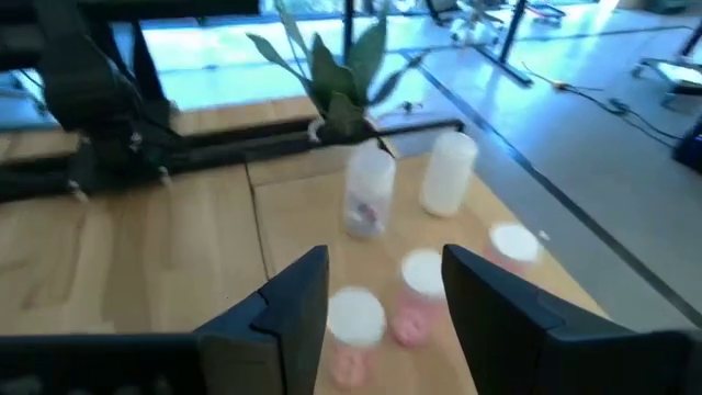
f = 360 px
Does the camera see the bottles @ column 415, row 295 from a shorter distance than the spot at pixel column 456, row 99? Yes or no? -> Yes
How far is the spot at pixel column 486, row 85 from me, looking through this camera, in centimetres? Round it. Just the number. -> 275
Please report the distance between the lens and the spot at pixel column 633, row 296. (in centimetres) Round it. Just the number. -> 142
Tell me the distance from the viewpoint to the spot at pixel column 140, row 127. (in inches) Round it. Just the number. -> 20
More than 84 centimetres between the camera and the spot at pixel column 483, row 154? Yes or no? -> Yes
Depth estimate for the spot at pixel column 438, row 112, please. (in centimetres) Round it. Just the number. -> 241
